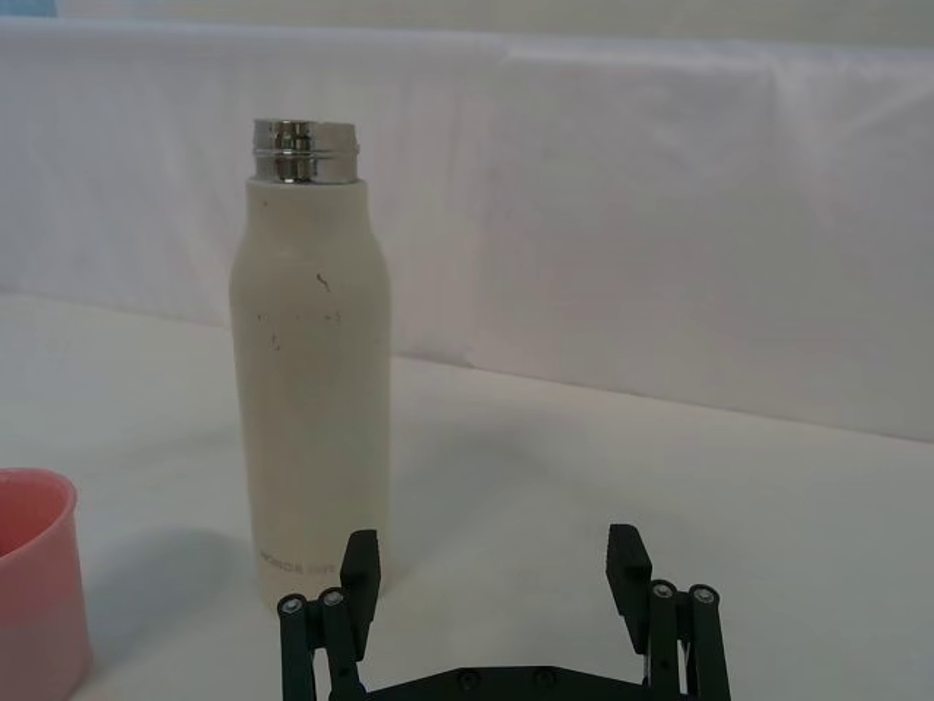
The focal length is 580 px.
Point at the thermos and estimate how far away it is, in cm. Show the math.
Position in the image: (314, 367)
Opposite edges: (235, 362), (390, 362)
Size in pixels = 390 - 235 = 155 px
Physical size ≈ 6.3 cm
Depth = focal length · physical size / size in pixels = 580 · 6.3 / 155 = 23.6 cm
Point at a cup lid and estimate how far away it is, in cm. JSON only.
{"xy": [31, 577], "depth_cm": 19.7}
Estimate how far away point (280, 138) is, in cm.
20.0
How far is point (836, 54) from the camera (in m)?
0.41
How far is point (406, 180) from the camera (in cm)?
51.3
